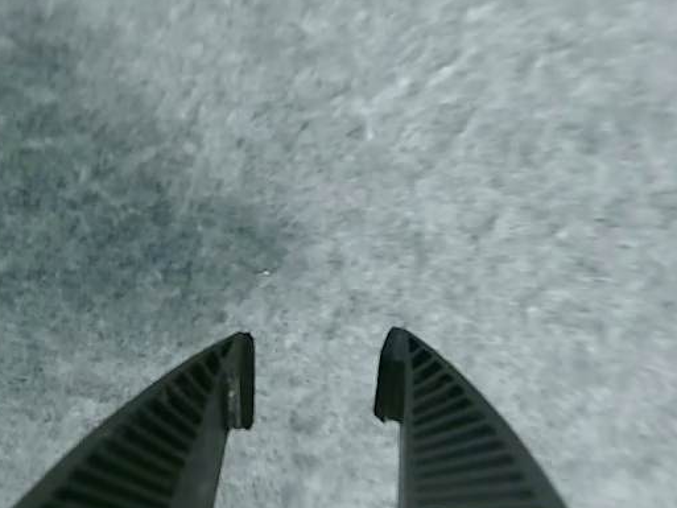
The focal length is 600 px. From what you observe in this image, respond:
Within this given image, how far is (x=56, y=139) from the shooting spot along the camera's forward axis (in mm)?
168

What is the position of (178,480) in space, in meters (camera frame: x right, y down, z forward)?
(-0.023, 0.033, 0.088)

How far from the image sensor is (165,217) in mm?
168

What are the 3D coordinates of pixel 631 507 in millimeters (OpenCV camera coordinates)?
(80, 69, 170)

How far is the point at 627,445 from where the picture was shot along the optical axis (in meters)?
0.170

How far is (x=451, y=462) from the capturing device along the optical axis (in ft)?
0.298

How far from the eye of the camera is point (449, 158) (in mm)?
170

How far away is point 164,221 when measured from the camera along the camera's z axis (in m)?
0.168

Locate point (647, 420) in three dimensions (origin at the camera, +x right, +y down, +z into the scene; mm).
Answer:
(84, 45, 170)

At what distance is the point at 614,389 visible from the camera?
0.556 ft

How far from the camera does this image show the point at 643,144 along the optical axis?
0.172 metres

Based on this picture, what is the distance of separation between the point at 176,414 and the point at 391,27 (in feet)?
0.402

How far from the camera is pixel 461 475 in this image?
0.088 meters

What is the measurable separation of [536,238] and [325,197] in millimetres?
60

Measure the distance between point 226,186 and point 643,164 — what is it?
0.382ft

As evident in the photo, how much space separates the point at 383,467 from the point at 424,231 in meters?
0.066

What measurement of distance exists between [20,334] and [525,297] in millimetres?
142

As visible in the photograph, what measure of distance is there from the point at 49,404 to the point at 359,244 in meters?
0.098
